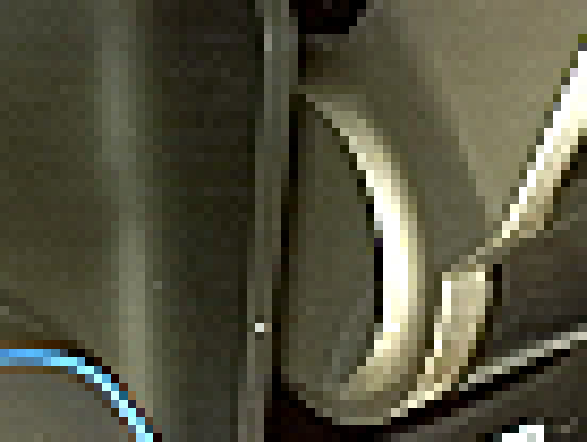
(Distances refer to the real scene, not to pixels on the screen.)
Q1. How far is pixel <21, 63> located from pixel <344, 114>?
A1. 9.2 centimetres

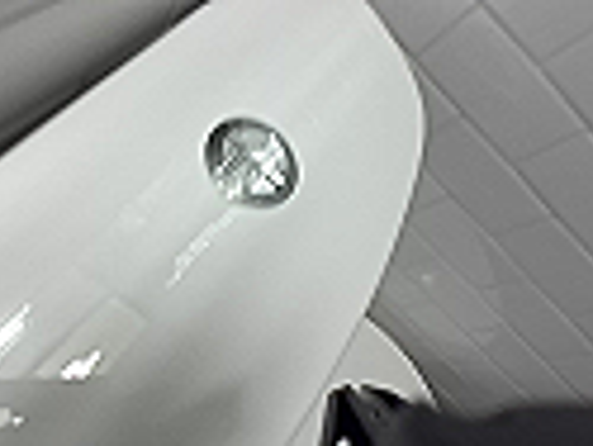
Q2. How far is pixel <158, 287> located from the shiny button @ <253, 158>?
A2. 9.1 centimetres

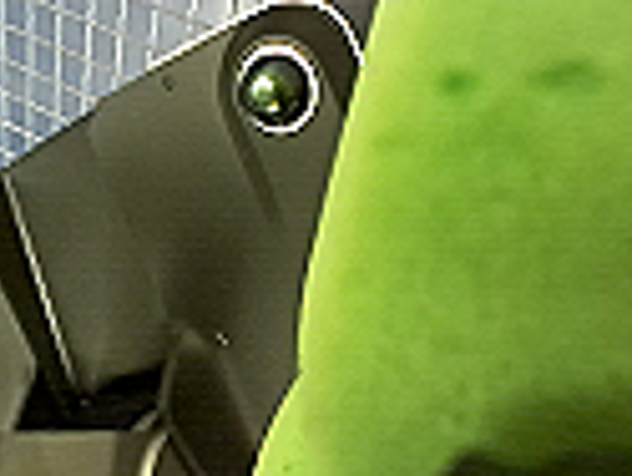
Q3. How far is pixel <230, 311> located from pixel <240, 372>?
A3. 5.3 centimetres

